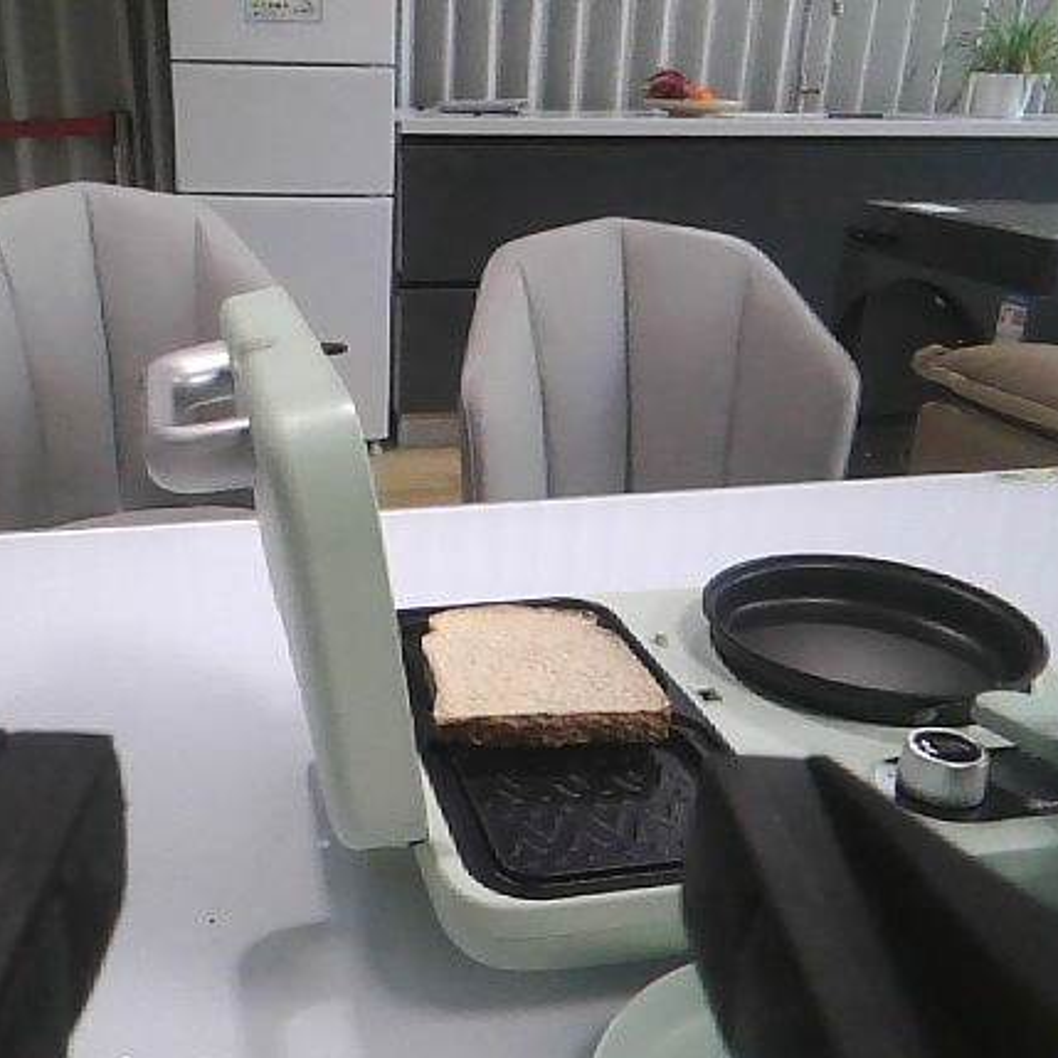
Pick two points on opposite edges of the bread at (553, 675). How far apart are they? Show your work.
True span ≈ 10.3 cm
Endpoints: (430, 675), (652, 675)
Span in pixels = 652 − 430 = 222 px
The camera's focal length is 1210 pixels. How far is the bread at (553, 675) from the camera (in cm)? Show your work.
Depth = focal length × true span / span in pixels = 1210 × 10.3 / 222 = 56.1 cm
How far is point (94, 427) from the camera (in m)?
1.734
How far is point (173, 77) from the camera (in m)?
3.063
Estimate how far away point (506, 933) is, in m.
0.433
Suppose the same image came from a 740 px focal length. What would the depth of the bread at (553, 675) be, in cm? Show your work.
Depth = focal length × true span / span in pixels = 740 × 10.3 / 222 = 34.3 cm
